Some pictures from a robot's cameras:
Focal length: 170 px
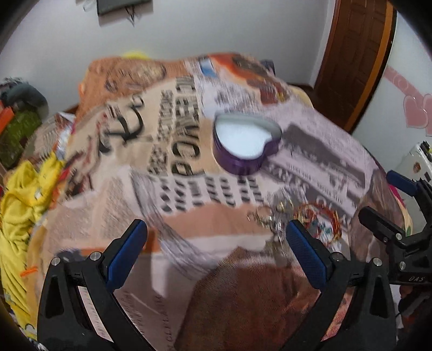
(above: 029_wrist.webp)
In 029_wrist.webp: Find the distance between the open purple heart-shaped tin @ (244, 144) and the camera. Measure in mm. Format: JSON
{"result_mm": 209}
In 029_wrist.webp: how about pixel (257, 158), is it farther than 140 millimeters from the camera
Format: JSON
{"result": true}
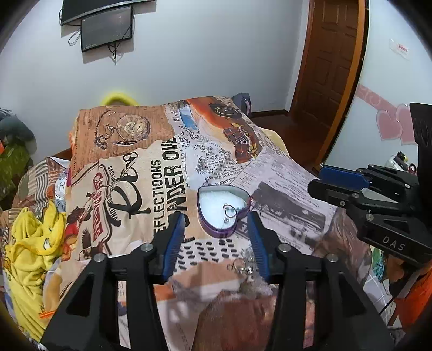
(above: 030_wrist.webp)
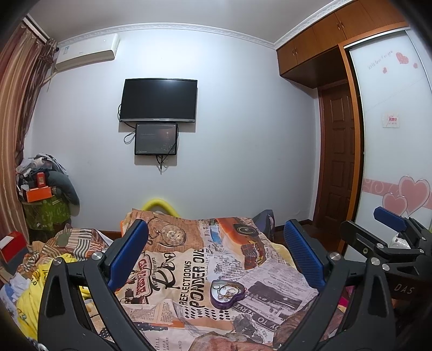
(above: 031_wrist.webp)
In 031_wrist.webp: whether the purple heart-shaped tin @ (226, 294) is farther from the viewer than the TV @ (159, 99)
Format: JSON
{"result": false}
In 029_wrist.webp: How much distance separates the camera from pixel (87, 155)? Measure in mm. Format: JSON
{"result_mm": 198}
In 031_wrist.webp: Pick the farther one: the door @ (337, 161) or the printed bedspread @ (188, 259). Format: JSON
{"result": "door"}
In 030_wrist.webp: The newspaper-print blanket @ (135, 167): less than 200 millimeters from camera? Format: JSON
{"result": false}
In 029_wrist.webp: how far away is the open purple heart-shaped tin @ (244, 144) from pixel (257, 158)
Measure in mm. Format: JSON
{"result_mm": 31}
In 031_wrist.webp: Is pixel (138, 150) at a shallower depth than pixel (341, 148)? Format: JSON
{"result": true}
